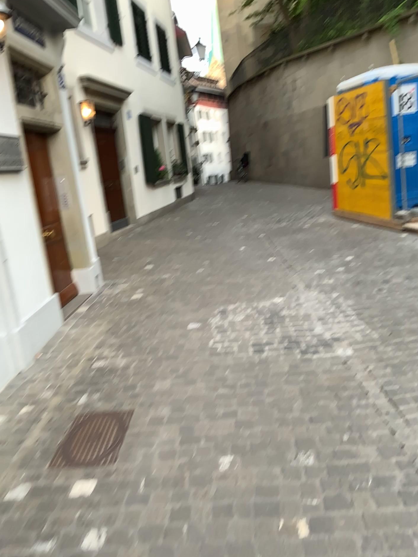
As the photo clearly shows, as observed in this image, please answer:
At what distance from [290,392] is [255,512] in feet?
3.35

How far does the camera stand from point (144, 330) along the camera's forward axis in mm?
4189

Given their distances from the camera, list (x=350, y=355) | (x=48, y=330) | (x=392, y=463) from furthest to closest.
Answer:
(x=48, y=330) → (x=350, y=355) → (x=392, y=463)

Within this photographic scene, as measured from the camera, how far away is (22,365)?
365cm

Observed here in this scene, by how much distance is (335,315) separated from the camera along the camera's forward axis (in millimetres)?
4183

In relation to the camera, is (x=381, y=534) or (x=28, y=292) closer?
(x=381, y=534)

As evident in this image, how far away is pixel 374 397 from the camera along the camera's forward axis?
9.16 feet

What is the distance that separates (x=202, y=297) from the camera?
4.97 m

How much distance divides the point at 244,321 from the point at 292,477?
210 cm

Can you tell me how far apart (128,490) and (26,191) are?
2713mm

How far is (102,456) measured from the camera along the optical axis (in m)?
2.48

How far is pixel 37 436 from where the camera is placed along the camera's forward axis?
2723mm

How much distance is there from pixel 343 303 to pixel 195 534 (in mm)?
2960

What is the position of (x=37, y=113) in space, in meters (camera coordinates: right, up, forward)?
(-1.69, 1.63, 4.66)

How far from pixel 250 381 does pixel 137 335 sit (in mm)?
1351

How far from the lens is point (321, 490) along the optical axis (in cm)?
208

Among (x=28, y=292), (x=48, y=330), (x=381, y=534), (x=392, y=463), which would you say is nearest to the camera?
(x=381, y=534)

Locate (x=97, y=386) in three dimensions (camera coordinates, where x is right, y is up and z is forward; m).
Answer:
(-0.77, -0.74, 3.25)

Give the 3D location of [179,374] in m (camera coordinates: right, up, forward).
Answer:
(-0.20, -0.67, 3.30)

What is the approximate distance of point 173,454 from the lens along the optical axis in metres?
2.43

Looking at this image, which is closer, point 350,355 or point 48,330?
point 350,355

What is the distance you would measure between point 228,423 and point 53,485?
0.96 m
